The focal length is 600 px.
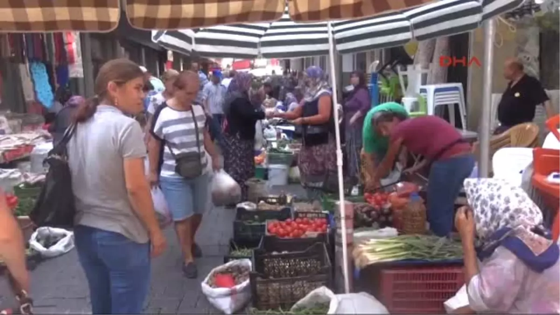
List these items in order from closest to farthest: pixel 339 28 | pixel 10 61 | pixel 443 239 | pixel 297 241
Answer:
pixel 443 239 → pixel 297 241 → pixel 339 28 → pixel 10 61

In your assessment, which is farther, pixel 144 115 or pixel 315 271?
pixel 144 115

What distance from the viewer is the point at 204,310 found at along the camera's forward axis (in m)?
3.81

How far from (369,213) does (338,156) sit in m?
1.36

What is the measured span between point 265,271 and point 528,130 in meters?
3.94

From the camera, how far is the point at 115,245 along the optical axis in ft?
10.3

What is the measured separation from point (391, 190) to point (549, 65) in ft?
13.9

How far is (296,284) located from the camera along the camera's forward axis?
400cm

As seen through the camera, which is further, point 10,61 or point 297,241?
point 10,61

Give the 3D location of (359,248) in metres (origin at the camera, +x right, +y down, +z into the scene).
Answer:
(0.54, 0.62, 4.08)

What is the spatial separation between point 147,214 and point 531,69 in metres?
6.99

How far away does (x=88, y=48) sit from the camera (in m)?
15.5

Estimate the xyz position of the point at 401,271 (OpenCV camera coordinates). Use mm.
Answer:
(752, 710, 3740)

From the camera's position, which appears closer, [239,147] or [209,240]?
[209,240]

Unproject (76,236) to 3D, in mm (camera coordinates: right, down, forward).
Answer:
(-1094, 423, 3232)

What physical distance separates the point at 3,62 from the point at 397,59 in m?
7.26

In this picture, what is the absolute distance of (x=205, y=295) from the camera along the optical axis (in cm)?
471

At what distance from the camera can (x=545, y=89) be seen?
861cm

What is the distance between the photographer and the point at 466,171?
507 cm

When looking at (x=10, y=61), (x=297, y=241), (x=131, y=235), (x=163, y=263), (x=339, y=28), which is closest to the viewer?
(x=131, y=235)

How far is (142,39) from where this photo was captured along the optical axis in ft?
71.9

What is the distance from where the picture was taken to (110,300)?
264 centimetres

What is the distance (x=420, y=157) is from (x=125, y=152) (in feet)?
11.5
